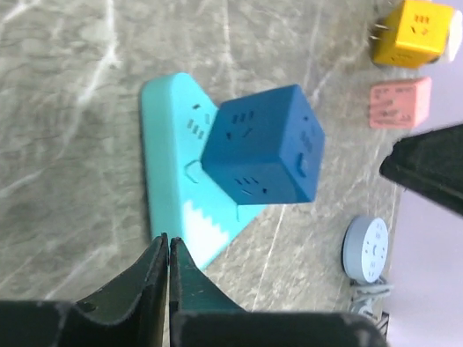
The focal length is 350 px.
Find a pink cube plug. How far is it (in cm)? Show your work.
Position in the image: (400, 104)
Edges: (371, 102), (429, 102)
Size in pixels = 429 - 371 = 58 px
True size ~ 7.9 cm
Distance = focal length * true size / size in pixels = 350 * 7.9 / 58 = 47.7 cm
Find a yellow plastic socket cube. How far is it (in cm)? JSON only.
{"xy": [414, 38], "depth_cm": 42.2}
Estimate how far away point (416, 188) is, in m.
0.234
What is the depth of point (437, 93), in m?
0.617
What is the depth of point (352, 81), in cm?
44.7
